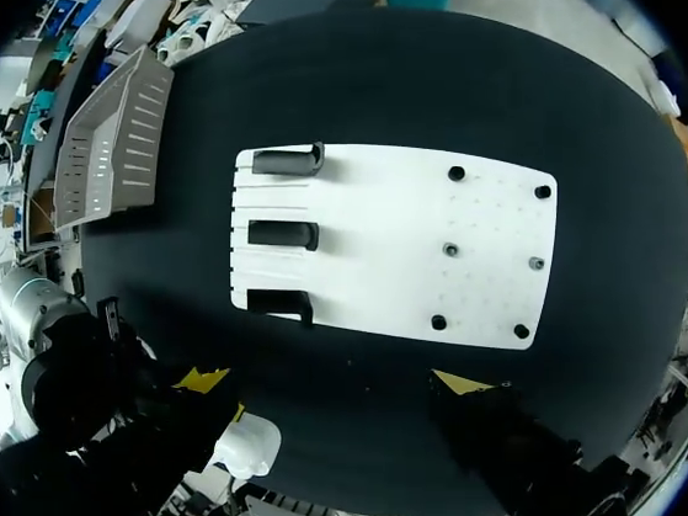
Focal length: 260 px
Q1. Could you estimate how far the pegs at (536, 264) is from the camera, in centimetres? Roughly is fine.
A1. It's 17 centimetres away.

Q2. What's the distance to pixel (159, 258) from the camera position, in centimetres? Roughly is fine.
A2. Estimated at 28 centimetres.

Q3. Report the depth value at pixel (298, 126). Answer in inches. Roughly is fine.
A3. It's 9 inches away.

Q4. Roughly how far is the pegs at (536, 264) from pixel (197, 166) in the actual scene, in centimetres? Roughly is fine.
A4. It comes to 35 centimetres.

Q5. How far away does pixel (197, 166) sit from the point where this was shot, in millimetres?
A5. Depth: 253 millimetres.

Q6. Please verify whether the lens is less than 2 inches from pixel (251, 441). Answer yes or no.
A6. no

